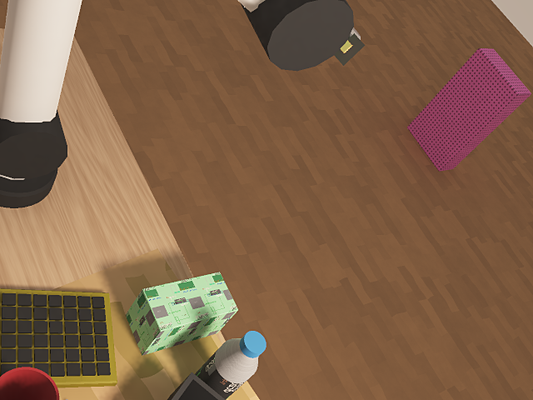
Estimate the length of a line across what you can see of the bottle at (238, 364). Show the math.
True size ≈ 5.2 cm
Opposite edges: (220, 346), (250, 376)
Size in the image = √((250 - 220)² + (376 - 346)²) = 42 px
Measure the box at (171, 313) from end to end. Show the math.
True size ≈ 14.3 cm
Opposite edges: (130, 325), (231, 296)
Size in the image = √((231 - 130)² + (325 - 296)²) = 105 px
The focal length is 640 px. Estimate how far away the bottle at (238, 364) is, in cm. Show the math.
Distance = focal length × true size / size in the image = 640 × 5.2 / 42 = 79.2 cm
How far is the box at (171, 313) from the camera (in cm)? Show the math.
Distance = focal length × true size / size in the image = 640 × 14.3 / 105 = 87.2 cm
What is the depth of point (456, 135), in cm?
305.2
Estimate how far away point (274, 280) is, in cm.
221.7
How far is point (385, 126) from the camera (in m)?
3.18
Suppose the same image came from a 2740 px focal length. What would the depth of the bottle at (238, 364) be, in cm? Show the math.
Distance = focal length × true size / size in the image = 2740 × 5.2 / 42 = 339.2 cm
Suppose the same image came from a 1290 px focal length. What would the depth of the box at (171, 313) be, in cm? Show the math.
Distance = focal length × true size / size in the image = 1290 × 14.3 / 105 = 175.7 cm
